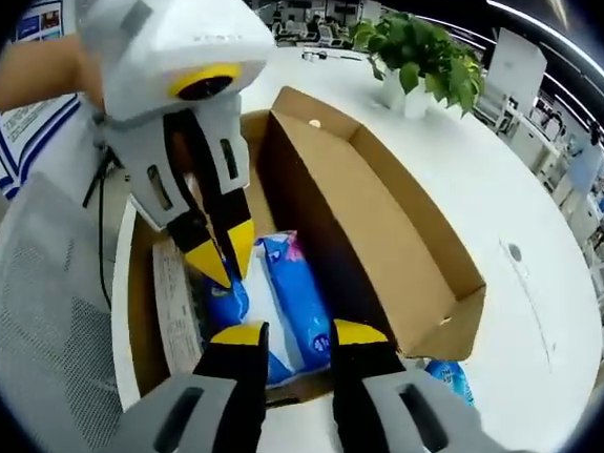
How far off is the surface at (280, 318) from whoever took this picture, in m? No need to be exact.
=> 0.15 m
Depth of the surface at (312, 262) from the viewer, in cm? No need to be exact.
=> 19 cm
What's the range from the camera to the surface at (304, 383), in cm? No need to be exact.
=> 11 cm
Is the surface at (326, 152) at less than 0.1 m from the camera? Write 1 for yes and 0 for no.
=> 0
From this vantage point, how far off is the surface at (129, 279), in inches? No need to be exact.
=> 5 in
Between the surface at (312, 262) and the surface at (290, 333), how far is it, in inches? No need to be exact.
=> 3 in
